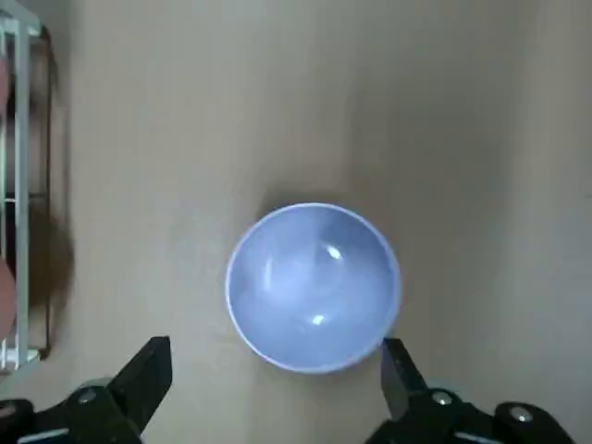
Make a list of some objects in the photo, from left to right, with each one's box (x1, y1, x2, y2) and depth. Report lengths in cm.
white wire rack: [0, 0, 42, 371], 29.6 cm
pink plate: [0, 259, 16, 340], 29.0 cm
light blue bowl: [226, 204, 401, 374], 32.0 cm

